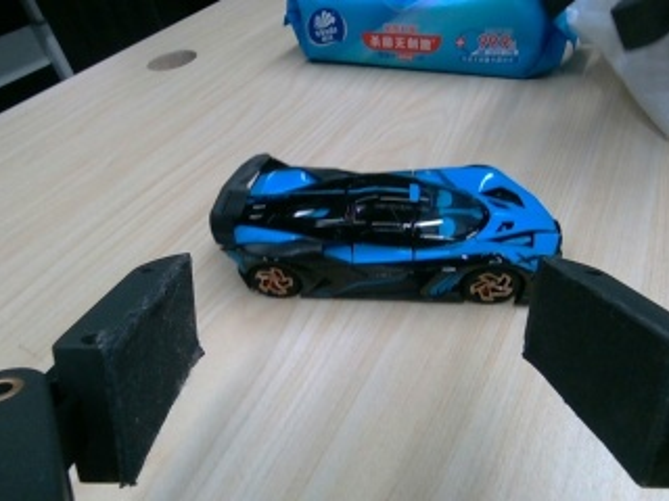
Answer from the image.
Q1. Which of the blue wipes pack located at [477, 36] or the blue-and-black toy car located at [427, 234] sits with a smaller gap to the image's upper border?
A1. the blue wipes pack

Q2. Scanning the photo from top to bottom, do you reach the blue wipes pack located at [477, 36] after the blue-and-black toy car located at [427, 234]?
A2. no

